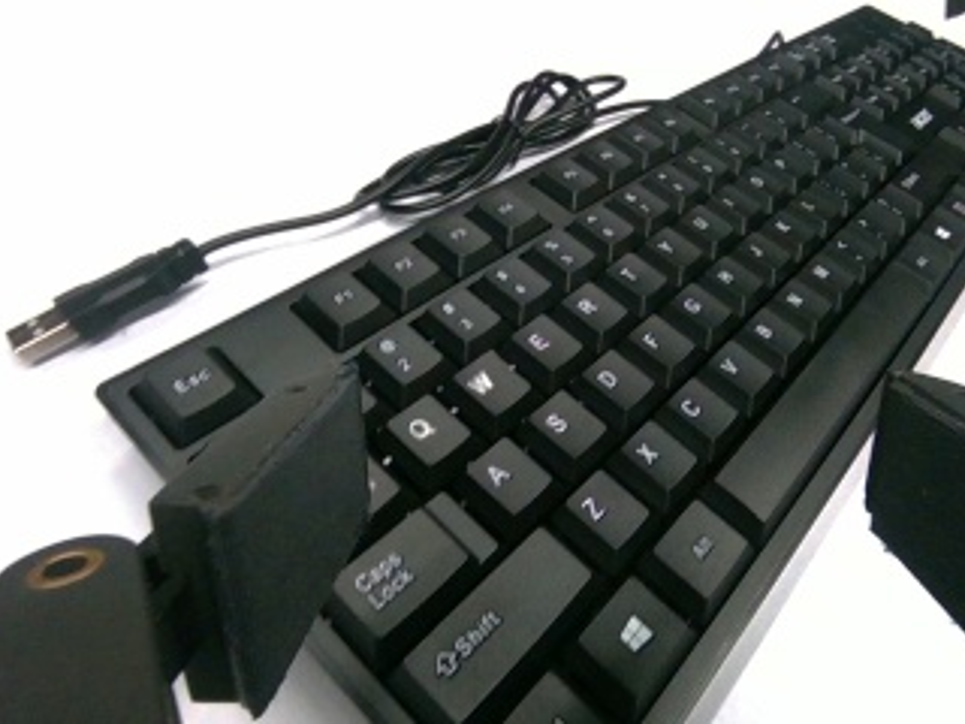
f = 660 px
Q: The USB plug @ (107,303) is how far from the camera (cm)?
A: 15.9 cm.
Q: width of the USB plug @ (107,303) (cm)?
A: 1.2 cm.
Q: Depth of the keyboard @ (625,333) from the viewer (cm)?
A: 17.5 cm.
